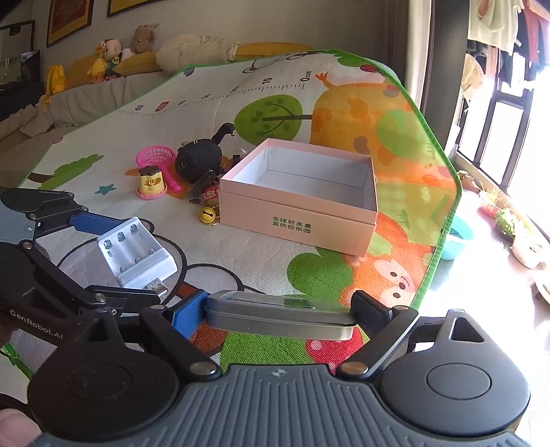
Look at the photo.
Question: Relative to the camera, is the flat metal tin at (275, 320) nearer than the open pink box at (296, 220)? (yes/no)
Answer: yes

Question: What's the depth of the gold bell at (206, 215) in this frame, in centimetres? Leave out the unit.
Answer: 34

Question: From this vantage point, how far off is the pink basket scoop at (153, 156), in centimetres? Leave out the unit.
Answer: 48

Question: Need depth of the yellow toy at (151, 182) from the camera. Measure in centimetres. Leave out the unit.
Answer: 39

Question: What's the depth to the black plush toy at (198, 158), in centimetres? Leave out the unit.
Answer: 42

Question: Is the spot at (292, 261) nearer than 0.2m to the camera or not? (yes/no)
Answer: no

